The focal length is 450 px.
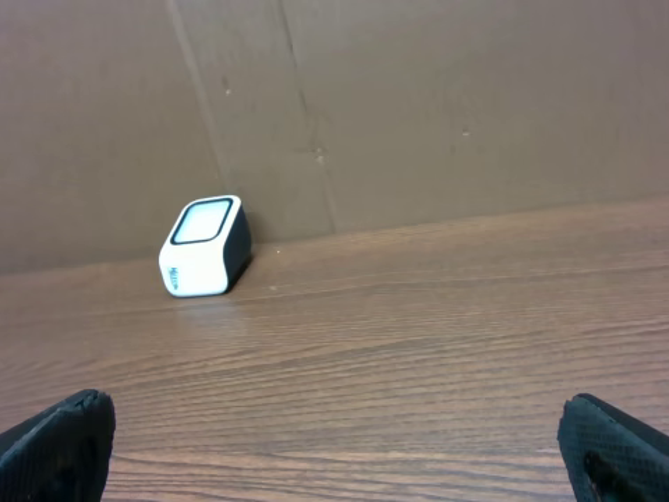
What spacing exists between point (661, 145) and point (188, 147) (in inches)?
24.23

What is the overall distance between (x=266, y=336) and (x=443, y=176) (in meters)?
0.32

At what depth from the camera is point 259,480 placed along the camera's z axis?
30.8 cm

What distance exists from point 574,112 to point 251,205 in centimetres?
44.8

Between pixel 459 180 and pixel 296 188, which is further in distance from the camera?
pixel 296 188

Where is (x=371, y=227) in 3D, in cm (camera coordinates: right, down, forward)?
(5.4, -3.3, 65.4)

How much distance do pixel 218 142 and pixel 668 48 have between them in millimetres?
559

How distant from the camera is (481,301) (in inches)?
17.11

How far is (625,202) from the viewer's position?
55.2 cm

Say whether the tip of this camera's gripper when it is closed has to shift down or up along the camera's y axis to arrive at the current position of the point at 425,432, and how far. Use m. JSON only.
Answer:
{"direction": "down", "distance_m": 0.092}

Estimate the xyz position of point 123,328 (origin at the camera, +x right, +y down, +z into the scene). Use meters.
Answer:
(-0.251, 0.092, 0.544)

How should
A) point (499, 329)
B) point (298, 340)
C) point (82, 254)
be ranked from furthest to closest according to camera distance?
point (82, 254) > point (298, 340) > point (499, 329)

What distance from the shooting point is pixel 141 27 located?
23.05 inches

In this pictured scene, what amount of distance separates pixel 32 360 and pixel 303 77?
0.46 m

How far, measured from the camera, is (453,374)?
35.7 cm

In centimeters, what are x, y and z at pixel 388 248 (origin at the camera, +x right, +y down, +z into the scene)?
(7.0, -0.3, 58.3)

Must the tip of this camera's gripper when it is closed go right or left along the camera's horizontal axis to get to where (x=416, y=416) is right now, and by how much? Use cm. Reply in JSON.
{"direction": "right", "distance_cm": 5.7}

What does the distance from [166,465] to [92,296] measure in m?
0.39

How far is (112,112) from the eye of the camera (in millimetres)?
652

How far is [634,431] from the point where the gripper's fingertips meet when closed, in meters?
0.05

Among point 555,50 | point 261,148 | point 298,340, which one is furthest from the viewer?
point 261,148

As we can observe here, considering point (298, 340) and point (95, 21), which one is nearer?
point (298, 340)

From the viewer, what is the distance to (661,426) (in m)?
0.28

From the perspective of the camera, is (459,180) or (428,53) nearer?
(428,53)

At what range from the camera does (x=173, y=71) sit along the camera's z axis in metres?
0.60

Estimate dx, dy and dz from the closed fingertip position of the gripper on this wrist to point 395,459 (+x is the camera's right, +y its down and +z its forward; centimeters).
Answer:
(3.8, 10.4, 20.4)

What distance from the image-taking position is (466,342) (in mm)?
387
